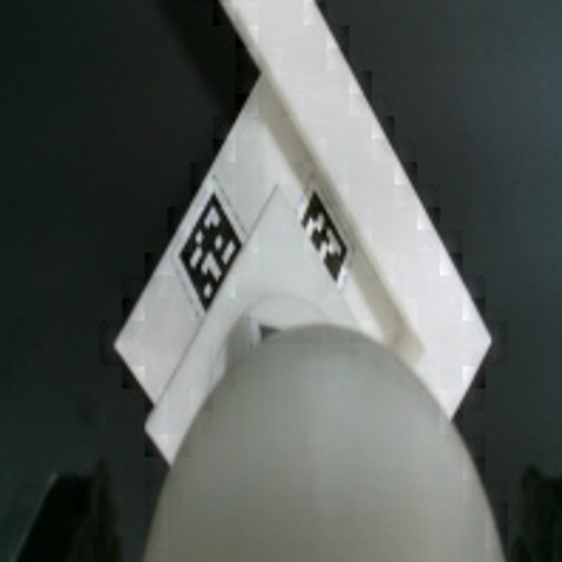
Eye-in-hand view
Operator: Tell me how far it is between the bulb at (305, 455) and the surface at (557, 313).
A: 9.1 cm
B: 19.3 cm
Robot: B: 19.3 cm
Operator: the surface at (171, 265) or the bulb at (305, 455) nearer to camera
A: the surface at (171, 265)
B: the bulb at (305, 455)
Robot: B: the bulb at (305, 455)
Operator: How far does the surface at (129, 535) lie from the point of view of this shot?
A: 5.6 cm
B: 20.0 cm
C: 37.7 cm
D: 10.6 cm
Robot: B: 20.0 cm
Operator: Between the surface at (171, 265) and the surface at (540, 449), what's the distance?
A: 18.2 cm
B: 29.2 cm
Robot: A: 18.2 cm
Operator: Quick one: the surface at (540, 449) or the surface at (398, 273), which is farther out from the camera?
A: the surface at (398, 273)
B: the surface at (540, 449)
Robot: B: the surface at (540, 449)
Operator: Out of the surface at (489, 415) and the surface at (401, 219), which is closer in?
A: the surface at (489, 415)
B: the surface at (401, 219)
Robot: B: the surface at (401, 219)
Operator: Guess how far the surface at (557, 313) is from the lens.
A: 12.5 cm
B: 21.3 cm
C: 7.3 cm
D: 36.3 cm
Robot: B: 21.3 cm
